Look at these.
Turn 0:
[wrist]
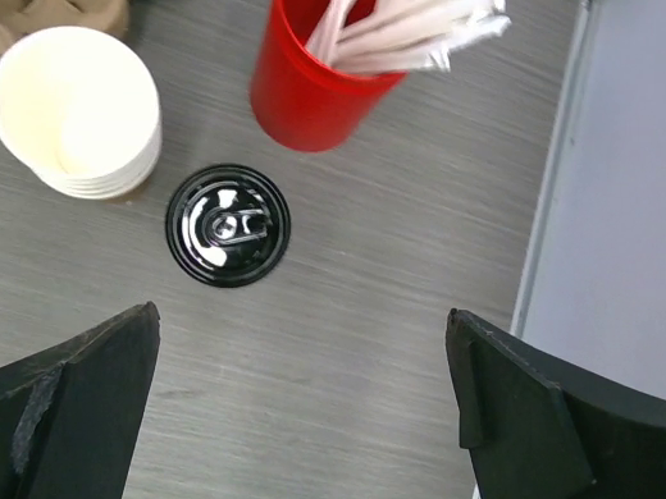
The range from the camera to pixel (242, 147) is seventeen inches.
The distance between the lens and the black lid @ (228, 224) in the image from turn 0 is fifteen inches.
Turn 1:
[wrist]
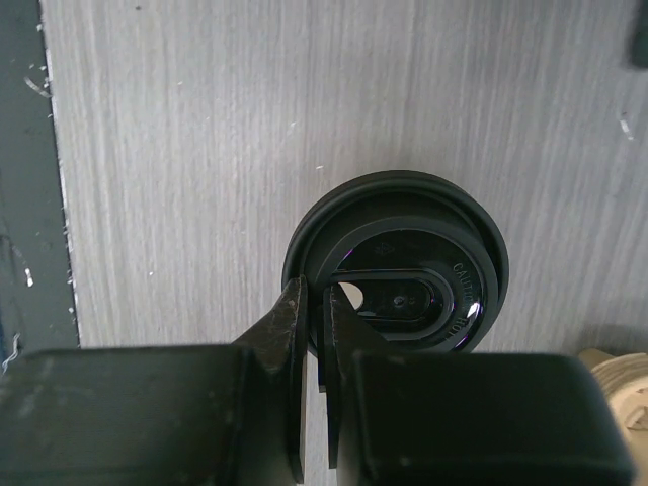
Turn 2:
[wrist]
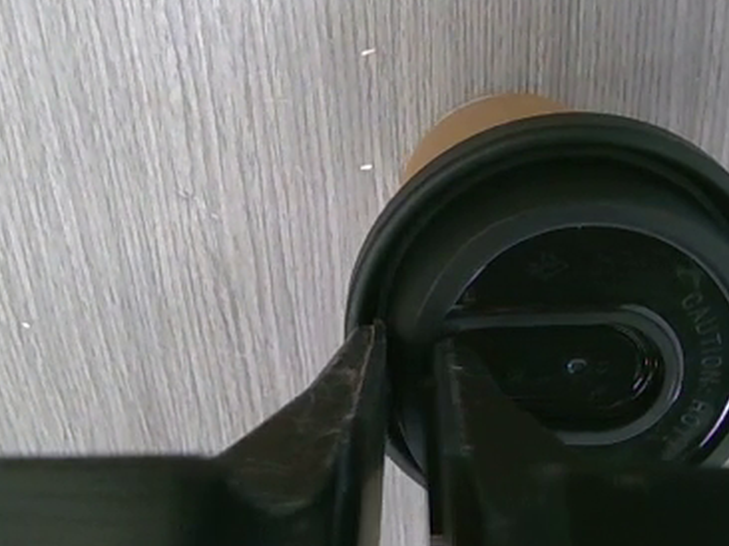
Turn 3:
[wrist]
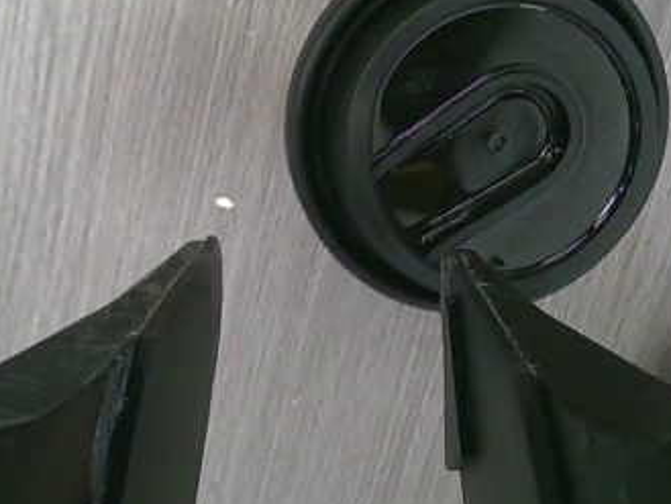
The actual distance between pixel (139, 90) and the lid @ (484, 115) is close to five inches.
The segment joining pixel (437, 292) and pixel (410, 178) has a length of one inch.
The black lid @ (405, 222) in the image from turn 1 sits five inches from the camera.
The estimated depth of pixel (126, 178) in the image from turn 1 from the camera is eleven inches.
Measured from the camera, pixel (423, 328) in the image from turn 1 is six inches away.
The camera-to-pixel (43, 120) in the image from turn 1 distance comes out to ten inches.
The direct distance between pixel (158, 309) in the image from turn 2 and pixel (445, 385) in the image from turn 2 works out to seven inches.
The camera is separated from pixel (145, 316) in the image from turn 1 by twelve inches.
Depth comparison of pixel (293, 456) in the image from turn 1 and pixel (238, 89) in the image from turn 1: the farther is pixel (238, 89) in the image from turn 1.
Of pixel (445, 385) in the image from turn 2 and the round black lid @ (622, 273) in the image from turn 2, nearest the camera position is pixel (445, 385) in the image from turn 2.
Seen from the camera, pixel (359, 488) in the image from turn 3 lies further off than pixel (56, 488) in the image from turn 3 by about ten inches.
